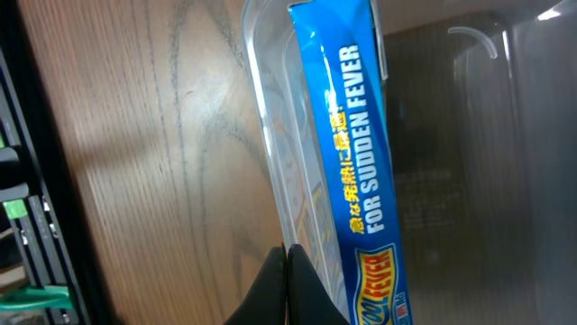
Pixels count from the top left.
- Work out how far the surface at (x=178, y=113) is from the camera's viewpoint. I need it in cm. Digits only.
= 22.7
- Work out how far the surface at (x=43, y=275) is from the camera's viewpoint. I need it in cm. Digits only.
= 27.1
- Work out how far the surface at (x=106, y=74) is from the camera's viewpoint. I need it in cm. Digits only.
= 23.7
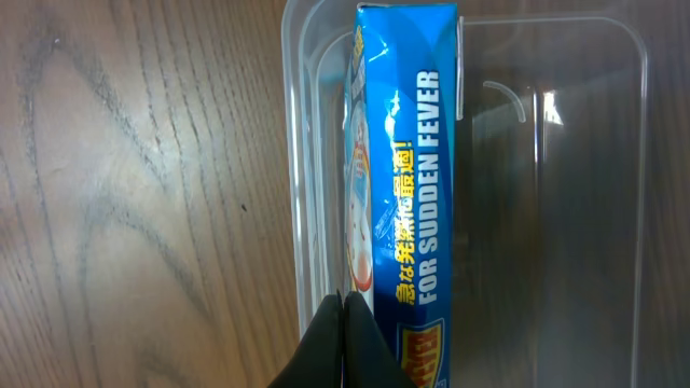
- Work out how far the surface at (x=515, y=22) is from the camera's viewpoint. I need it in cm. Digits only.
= 18.8
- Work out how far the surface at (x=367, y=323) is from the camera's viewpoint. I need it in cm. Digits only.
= 7.4
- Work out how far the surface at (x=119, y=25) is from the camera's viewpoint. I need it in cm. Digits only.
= 18.7
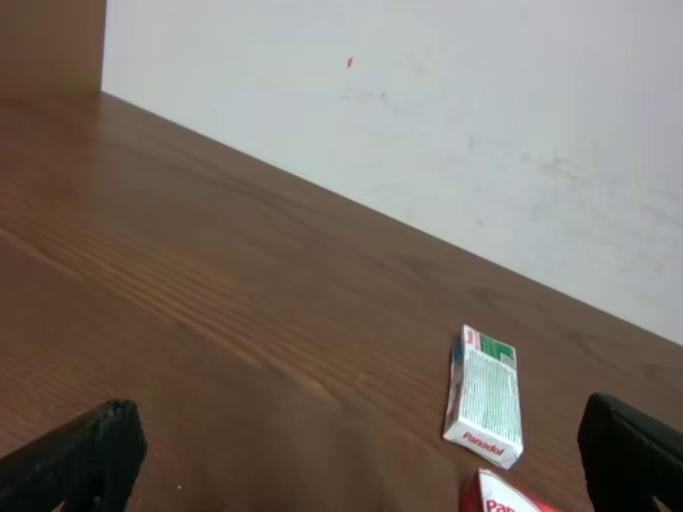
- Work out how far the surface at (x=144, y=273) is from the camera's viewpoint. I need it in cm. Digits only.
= 38.3
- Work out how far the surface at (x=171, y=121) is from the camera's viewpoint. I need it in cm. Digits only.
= 67.7
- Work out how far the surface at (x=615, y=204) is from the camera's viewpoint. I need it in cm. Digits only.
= 54.1
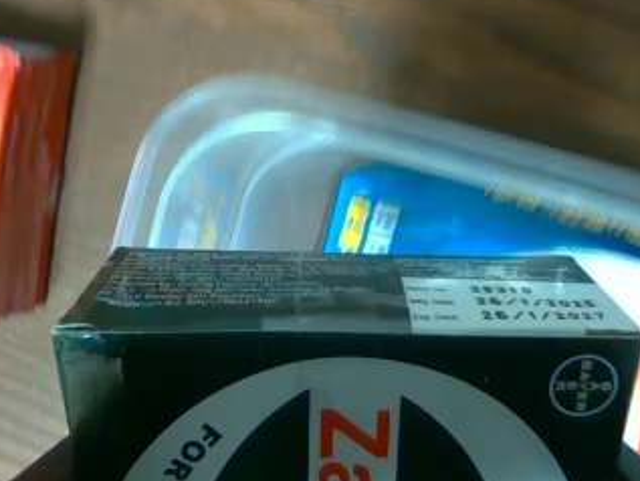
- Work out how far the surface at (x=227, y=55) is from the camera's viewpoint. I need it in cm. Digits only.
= 20.2
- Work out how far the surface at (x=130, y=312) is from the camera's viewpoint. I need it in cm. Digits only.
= 7.1
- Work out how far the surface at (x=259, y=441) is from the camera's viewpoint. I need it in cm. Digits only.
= 7.0
